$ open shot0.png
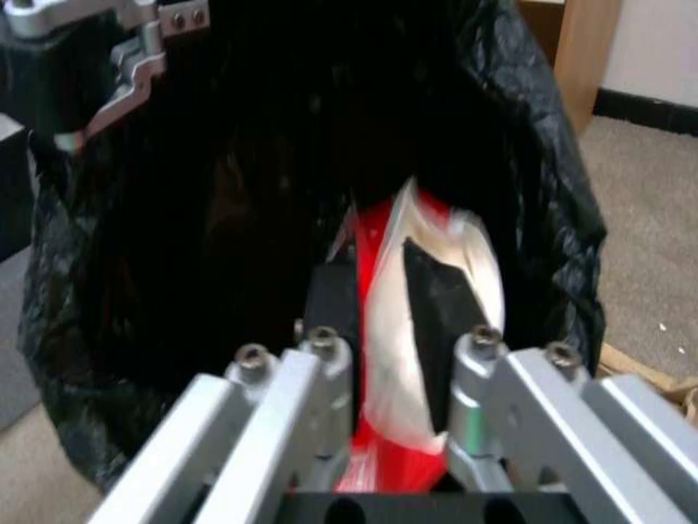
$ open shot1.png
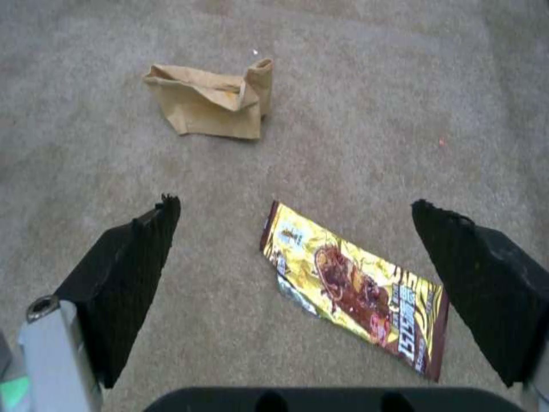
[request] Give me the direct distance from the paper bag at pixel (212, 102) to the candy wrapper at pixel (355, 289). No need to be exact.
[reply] 26 cm
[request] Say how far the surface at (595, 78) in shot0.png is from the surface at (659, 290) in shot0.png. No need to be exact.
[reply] 44 cm
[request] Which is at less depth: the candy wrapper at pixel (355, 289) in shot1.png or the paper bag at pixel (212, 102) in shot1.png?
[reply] the candy wrapper
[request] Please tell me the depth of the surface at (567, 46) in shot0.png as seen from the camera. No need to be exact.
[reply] 63 cm
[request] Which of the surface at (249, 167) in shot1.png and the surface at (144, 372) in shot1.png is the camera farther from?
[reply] the surface at (249, 167) in shot1.png
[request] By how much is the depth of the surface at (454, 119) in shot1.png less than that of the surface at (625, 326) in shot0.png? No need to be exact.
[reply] 11 cm
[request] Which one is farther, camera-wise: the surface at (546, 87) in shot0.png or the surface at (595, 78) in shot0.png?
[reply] the surface at (595, 78) in shot0.png
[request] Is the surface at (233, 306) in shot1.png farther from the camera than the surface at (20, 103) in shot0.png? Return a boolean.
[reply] true
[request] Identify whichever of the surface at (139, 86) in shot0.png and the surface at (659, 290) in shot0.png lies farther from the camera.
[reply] the surface at (659, 290) in shot0.png
